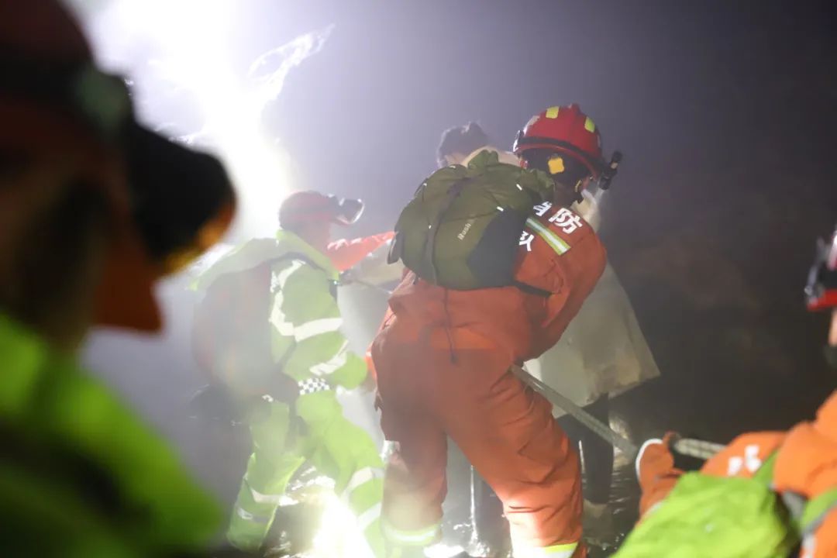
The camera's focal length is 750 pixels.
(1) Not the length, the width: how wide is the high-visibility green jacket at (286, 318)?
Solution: 0.53 metres
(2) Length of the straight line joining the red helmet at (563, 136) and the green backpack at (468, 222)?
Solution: 0.45 metres
